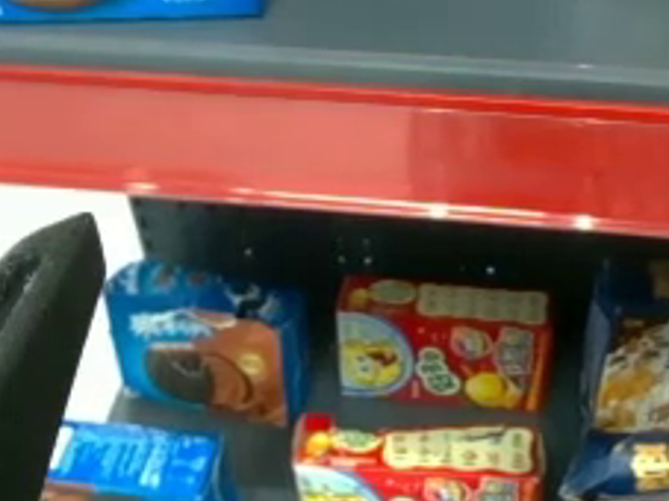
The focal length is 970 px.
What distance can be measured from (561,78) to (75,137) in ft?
0.550

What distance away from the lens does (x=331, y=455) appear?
0.597 metres

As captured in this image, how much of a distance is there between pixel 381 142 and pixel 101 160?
3.93 inches

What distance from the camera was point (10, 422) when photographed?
0.334ft

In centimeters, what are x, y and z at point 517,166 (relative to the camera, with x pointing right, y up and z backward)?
(6.2, 2.8, -31.7)

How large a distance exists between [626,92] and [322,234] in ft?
1.420

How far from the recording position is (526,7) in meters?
0.339

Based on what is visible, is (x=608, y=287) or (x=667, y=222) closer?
(x=667, y=222)

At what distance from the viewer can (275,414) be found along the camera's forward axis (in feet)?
2.333

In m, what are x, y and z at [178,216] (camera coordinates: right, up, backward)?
(-0.112, 0.025, -0.709)

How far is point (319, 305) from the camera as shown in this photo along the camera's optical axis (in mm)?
745

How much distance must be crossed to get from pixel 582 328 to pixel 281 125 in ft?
1.490

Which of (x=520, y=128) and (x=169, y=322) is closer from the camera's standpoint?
(x=520, y=128)

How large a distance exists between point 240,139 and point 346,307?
14.31 inches

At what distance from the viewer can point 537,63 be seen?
1.025 ft

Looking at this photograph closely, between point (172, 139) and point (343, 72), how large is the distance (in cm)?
6.4

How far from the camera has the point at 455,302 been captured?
673 millimetres

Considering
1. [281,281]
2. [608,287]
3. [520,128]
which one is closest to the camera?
[520,128]

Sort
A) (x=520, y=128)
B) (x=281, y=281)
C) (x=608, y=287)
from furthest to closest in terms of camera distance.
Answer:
(x=281, y=281), (x=608, y=287), (x=520, y=128)

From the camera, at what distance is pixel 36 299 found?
0.112 m

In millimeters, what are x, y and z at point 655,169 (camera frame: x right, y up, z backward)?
(106, 27, -308)

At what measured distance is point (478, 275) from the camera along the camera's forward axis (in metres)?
0.716
